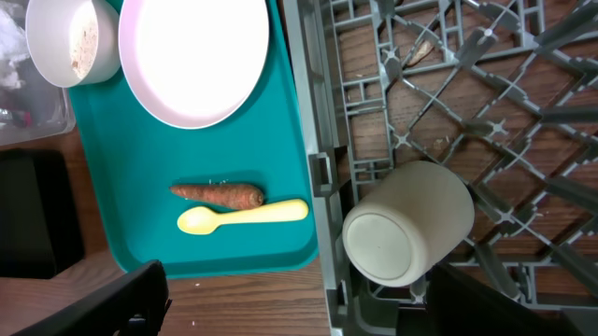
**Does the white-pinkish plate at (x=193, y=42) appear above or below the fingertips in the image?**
Above

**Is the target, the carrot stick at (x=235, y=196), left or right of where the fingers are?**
Left

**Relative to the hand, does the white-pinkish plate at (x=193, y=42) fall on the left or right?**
Left

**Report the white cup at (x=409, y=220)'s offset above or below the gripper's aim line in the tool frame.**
Down 1.1 inches

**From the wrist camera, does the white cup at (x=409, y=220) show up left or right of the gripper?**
Right

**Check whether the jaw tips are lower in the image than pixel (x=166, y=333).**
No

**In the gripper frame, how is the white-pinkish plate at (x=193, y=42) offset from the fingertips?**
Left 4.5 inches; up 2.3 inches; forward 11.1 inches

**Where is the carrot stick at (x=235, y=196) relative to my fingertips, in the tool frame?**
Left 2.5 inches; down 3.4 inches; forward 7.8 inches

